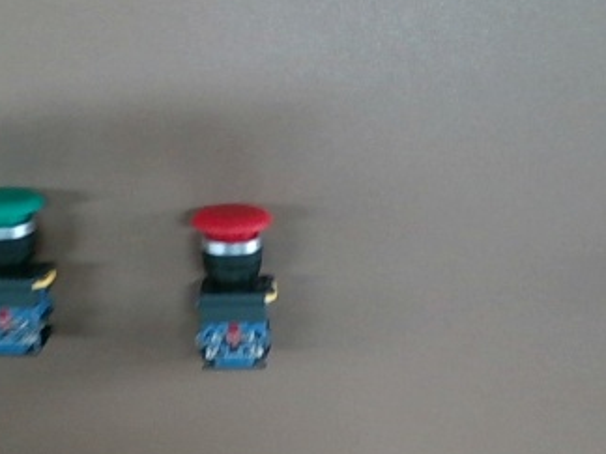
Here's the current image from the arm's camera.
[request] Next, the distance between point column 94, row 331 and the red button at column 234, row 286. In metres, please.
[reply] 0.084 metres.
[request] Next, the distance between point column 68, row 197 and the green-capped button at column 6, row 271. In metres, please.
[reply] 0.048 metres.
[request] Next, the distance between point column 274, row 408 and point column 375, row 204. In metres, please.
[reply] 0.125 metres.
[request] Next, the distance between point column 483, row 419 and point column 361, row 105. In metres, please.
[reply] 0.188 metres.
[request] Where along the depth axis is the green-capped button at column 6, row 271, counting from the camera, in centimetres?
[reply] 35.2 centimetres.
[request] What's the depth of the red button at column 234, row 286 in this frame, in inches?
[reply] 14.0 inches.
